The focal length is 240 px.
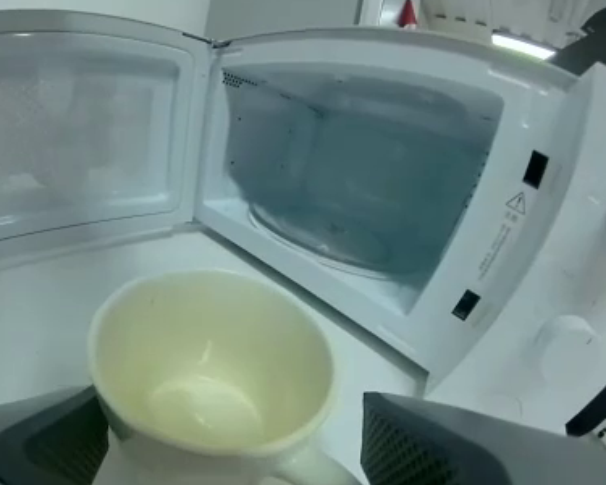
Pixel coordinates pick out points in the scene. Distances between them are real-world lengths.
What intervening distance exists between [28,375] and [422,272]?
0.41 m

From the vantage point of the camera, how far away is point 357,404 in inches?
6.56

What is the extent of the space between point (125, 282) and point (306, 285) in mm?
186

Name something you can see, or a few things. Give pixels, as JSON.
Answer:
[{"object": "cup", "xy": [207, 388]}]

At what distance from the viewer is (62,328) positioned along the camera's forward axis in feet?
0.40

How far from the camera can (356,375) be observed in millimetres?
192

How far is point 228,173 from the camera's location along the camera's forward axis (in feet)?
1.11

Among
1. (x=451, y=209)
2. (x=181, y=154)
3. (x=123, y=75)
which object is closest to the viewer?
(x=123, y=75)

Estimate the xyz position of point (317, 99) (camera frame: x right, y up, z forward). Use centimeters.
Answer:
(3.1, 23.3, 38.3)

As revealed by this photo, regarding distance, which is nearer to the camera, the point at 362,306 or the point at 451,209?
the point at 362,306

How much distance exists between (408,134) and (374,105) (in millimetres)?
72

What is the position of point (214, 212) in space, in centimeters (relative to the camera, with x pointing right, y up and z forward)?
(-11.6, 4.2, 30.8)

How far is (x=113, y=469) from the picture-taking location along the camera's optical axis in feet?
0.22

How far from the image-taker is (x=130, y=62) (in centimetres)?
18.1

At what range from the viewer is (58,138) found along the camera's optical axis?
0.506ft

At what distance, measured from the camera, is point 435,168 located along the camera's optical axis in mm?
374

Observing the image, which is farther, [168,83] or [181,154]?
[181,154]

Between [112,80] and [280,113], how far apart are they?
0.844ft
